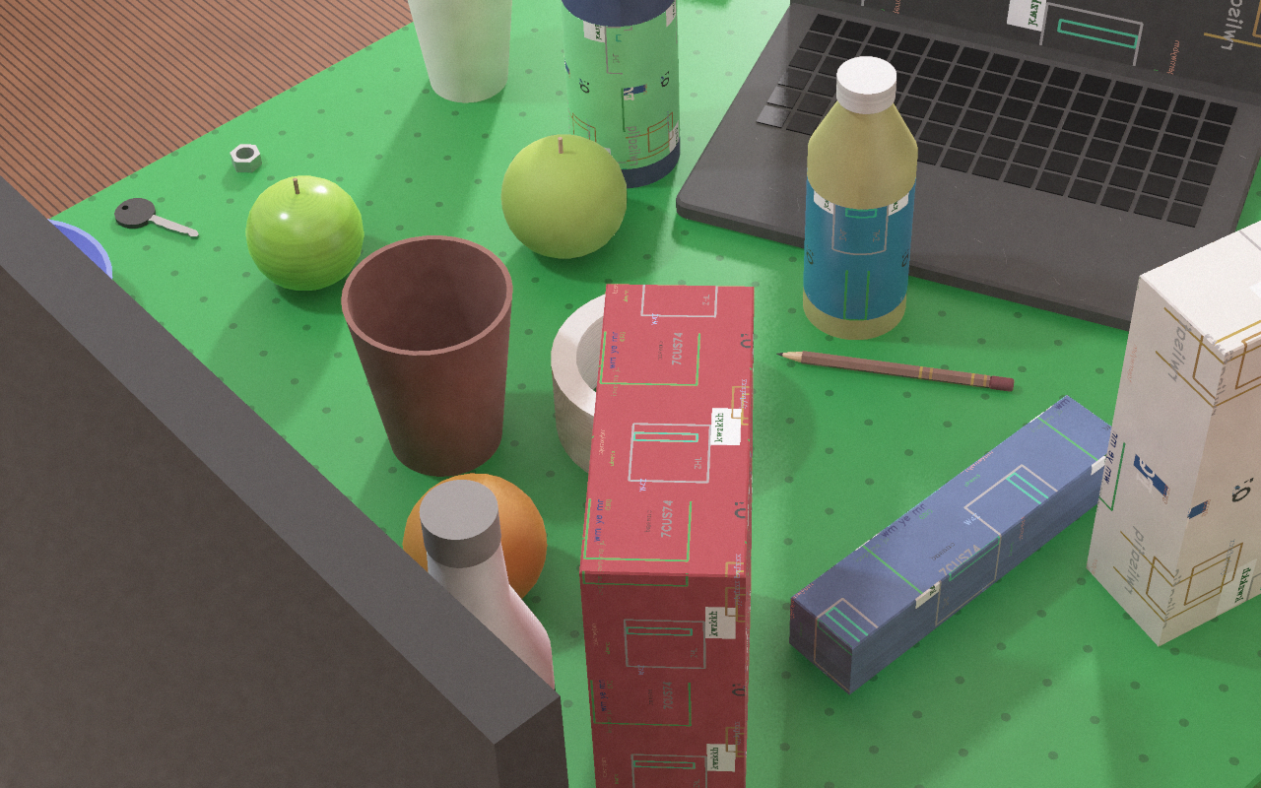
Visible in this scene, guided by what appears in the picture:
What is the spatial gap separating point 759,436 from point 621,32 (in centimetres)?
23.9

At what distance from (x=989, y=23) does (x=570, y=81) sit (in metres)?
0.272

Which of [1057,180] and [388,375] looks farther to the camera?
[1057,180]

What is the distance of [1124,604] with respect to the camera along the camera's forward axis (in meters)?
1.104

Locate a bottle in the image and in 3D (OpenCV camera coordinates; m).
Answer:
[859, 207], at (0.118, -0.096, 1.168)

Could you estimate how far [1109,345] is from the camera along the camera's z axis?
123.0 cm

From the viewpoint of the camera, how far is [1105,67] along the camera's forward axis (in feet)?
4.490

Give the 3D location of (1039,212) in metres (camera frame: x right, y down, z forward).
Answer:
(0.233, -0.103, 1.287)

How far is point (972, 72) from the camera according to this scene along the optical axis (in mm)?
1373

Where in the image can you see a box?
(670, 538)

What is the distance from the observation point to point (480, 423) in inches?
45.51

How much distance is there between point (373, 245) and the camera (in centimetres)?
130.3

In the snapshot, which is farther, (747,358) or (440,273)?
(440,273)

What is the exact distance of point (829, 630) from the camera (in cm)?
105.9

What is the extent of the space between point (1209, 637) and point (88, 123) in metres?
1.801

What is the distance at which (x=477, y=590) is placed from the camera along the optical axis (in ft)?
2.870

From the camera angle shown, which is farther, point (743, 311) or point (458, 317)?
point (458, 317)

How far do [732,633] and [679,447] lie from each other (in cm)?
7.8

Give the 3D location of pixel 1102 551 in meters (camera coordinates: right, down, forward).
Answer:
(0.230, 0.077, 1.102)
